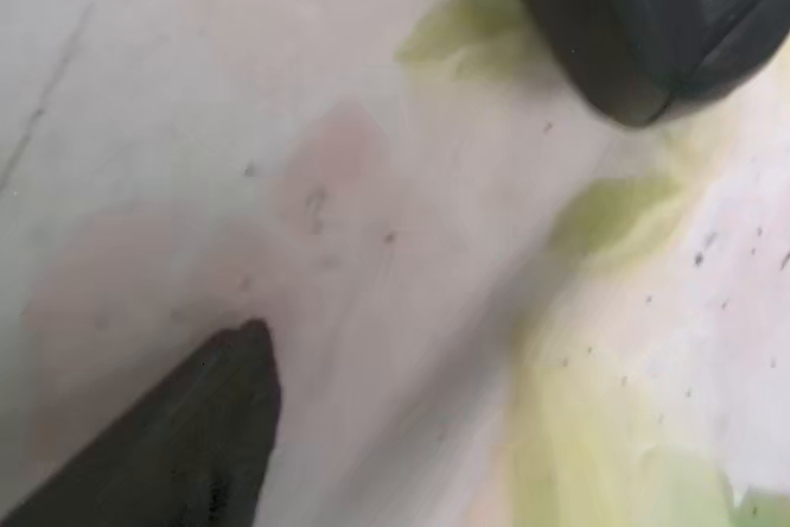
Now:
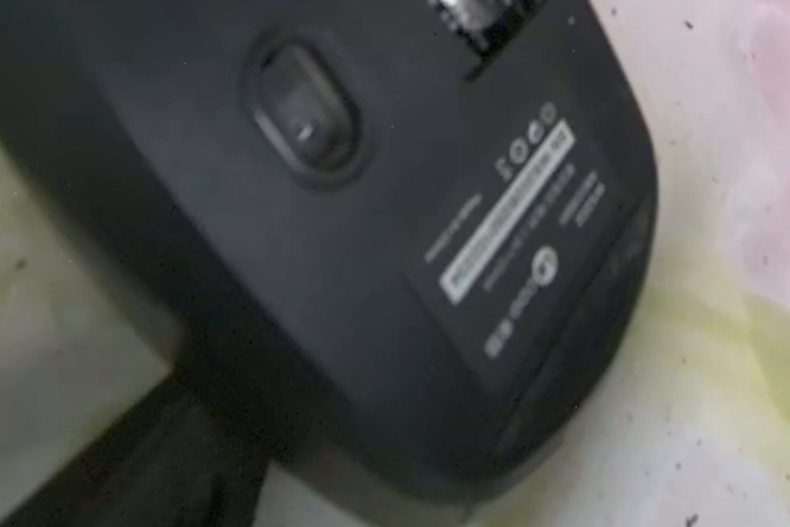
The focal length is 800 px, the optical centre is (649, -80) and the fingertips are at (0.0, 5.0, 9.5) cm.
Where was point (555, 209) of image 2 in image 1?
out of view
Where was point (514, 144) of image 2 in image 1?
out of view
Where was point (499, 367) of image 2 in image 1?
[712, 8]
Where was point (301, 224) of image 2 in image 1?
out of view
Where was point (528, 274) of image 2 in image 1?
out of view
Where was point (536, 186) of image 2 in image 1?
out of view
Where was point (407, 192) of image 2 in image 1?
out of view
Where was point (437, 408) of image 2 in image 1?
[672, 11]
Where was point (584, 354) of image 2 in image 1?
[760, 35]
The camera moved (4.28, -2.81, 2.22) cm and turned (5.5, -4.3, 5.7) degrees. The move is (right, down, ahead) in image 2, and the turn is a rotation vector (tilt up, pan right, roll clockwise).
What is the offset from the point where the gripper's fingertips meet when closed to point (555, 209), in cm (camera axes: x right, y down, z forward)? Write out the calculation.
Same point in image 1: out of view, so can't triangulate
Depth ≈ 9.7 cm
Right of the camera ≈ -1.1 cm
Down from the camera ≈ 3.3 cm
From the fingertips = (right, down, depth) - fingertips = (-1.1, 3.3, 9.7) - (0.0, 5.0, 9.5) = (-1.1, -1.7, 0.2) cm
Between the fingers? maybe
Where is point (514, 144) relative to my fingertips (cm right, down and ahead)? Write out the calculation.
Same point in image 1: out of view, so can't triangulate
Depth ≈ 9.4 cm
Right of the camera = (x - centre x) × depth / focal length = (514 - 649) × 9.4 / 800 = -1.6 cm
Down from the camera = (y - centre y) × depth / focal length = (144 - (-80)) × 9.4 / 800 = 2.6 cm
From the fingertips = (right, down, depth) - fingertips = (-1.6, 2.6, 9.4) - (0.0, 5.0, 9.5) = (-1.6, -2.4, -0.1) cm
Between the fingers? no
